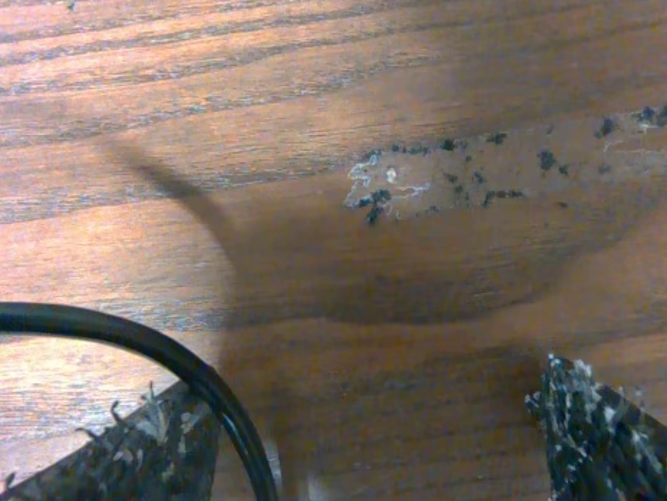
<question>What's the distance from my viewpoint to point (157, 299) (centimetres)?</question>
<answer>10.3 centimetres</answer>
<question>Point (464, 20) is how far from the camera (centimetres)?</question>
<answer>10.2 centimetres</answer>
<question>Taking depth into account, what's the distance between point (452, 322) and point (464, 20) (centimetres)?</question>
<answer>6.7 centimetres</answer>
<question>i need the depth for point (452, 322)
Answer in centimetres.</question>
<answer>9.7 centimetres</answer>
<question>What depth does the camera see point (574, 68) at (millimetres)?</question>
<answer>99 millimetres</answer>
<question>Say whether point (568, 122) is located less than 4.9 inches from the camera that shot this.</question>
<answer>Yes</answer>
